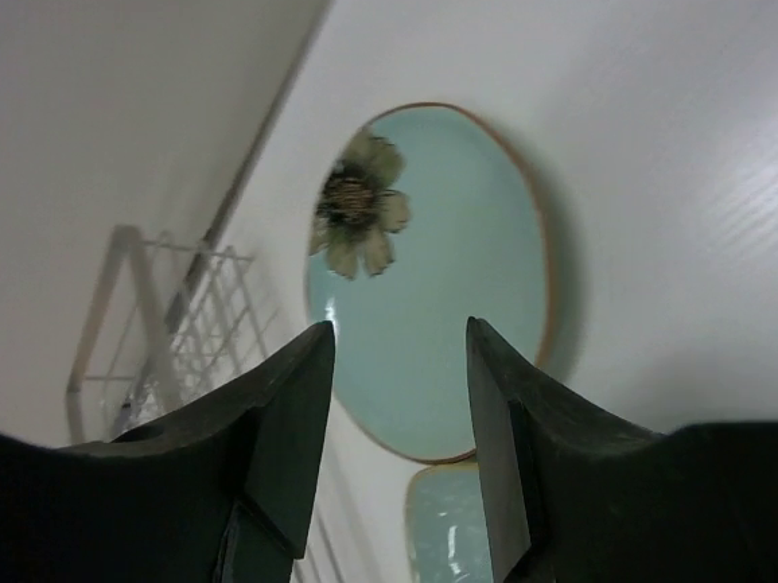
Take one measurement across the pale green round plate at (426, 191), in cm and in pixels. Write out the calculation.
Physical size ~ 19.2 cm
Edge pixels: (419, 104), (437, 461)
Apparent size = sqrt((437 - 419)**2 + (461 - 104)**2) = 357 px
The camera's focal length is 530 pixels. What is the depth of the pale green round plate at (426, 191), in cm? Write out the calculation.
Depth = focal length * physical size / apparent size = 530 * 19.2 / 357 = 28.5 cm
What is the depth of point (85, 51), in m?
0.39
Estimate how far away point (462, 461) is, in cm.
26.8
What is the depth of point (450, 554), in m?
0.28
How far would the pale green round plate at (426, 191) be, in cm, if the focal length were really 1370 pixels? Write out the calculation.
Depth = focal length * physical size / apparent size = 1370 * 19.2 / 357 = 73.7 cm
